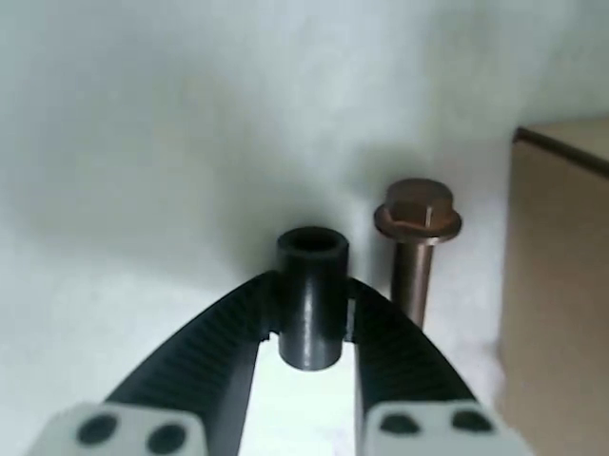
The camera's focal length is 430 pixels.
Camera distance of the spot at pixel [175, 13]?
10.9 centimeters
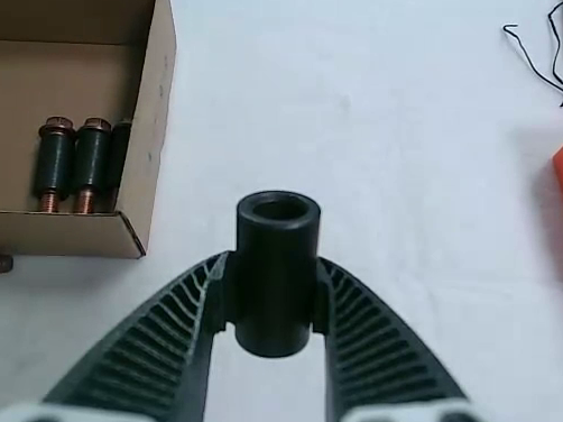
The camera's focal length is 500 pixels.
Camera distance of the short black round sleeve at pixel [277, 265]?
12.3 centimeters
